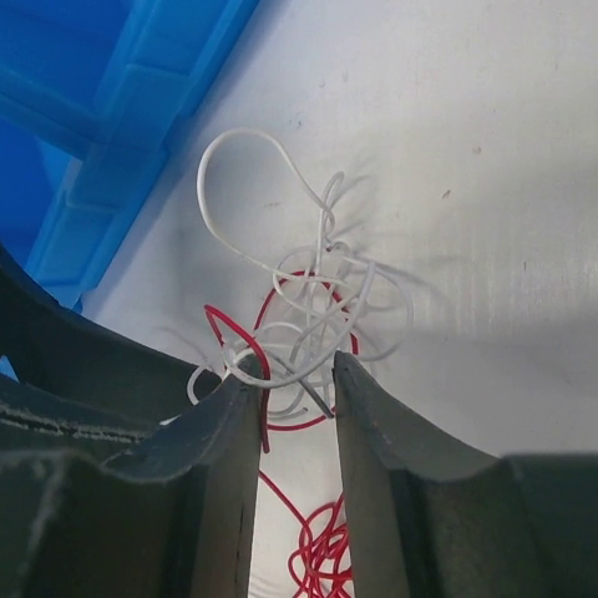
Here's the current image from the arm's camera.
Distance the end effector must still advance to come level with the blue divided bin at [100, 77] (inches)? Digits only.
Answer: 5.8
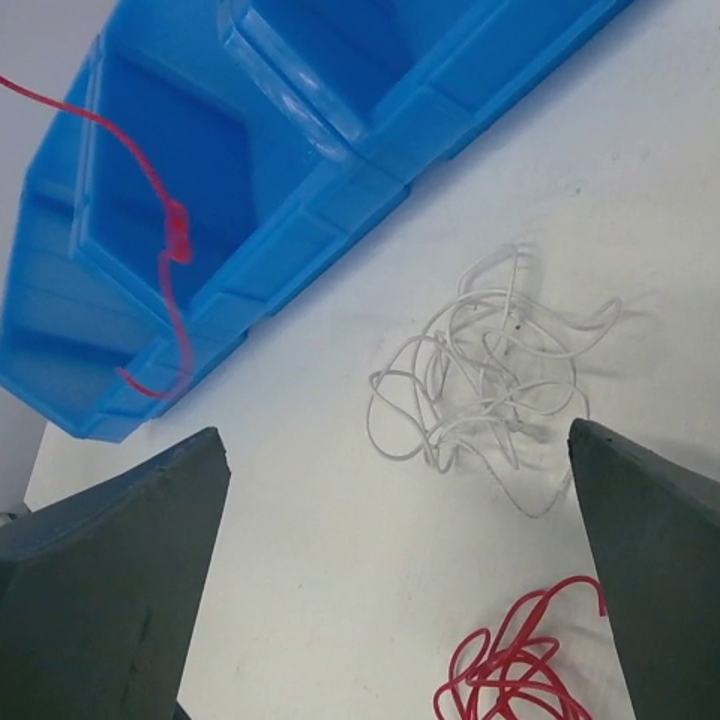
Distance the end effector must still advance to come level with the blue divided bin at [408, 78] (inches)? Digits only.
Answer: 6.2
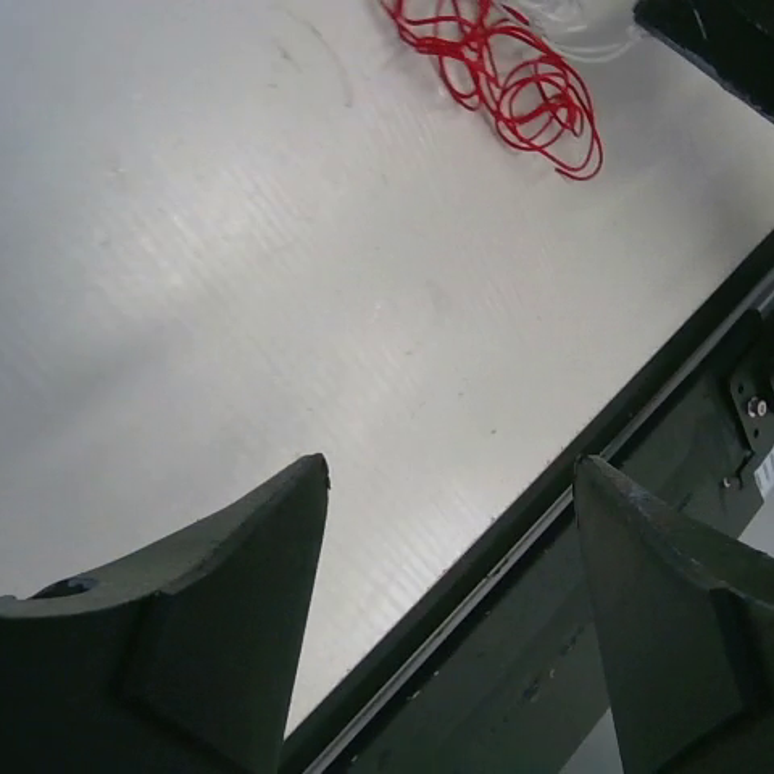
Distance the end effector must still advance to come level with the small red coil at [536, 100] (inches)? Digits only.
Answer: 8.9
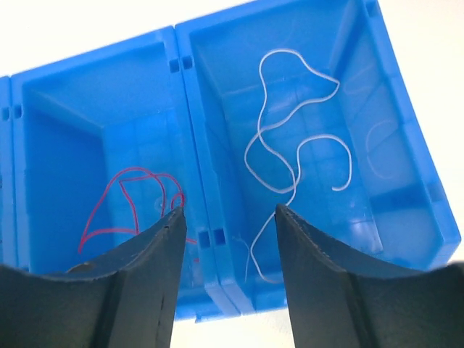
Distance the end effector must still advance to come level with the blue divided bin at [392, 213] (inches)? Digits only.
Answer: 1.7
